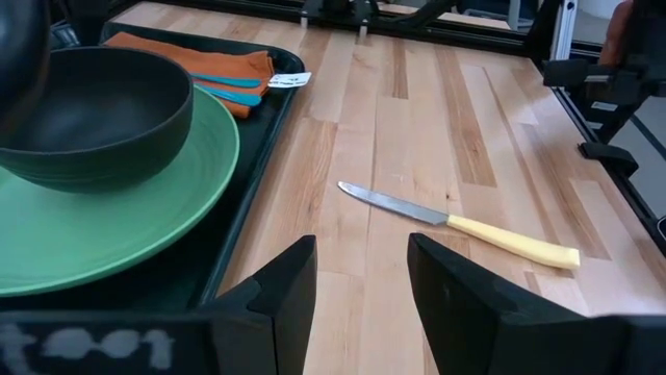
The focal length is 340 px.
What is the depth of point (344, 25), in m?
0.60
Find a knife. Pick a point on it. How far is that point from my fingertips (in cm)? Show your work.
Where the fingertips would meet: pixel (366, 249), depth ≈ 11.0 cm
Knife: pixel (458, 220), depth ≈ 30.6 cm
Forward = object depth - fingertip depth = 30.6 - 11.0 = 19.6 cm
Right of the fingertips ≈ 10.2 cm
Down from the fingertips ≈ 0.8 cm
Total distance = √(forward² + right² + down²) = √(19.6² + 10.2² + 0.8²) = 22.1 cm
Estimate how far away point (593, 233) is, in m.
0.32
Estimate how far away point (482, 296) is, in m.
0.07
